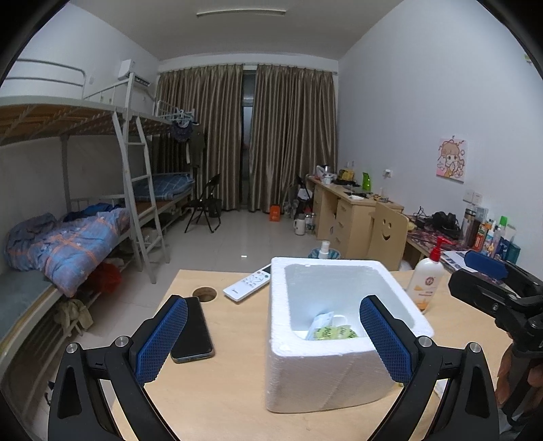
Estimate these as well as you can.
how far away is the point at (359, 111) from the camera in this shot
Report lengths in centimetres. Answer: Looks like 240.9 centimetres.
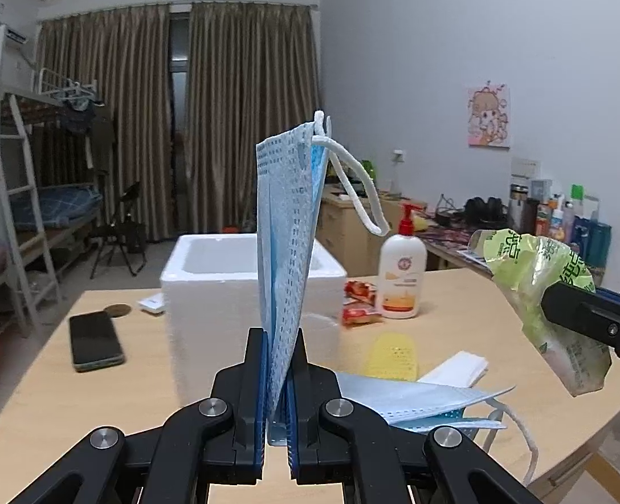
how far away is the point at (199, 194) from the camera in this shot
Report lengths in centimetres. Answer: Looks like 364.6 centimetres.
